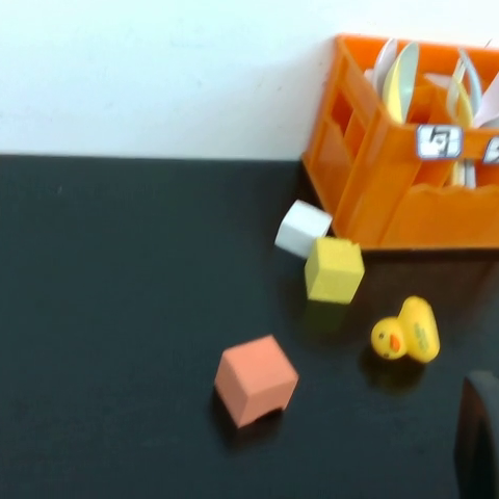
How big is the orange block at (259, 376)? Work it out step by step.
Physical size ≈ 5.3 cm
Edge pixels: (220, 396), (289, 362)
Size in the image = √((289 - 220)² + (396 - 362)²) = 77 px
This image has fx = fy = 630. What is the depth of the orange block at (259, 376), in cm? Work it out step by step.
Depth = focal length × physical size / size in the image = 630 × 5.3 / 77 = 43.4 cm
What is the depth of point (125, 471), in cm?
37.8
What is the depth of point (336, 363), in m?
0.48
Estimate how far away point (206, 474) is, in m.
0.39
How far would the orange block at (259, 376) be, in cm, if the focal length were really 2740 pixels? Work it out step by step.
Depth = focal length × physical size / size in the image = 2740 × 5.3 / 77 = 188.6 cm
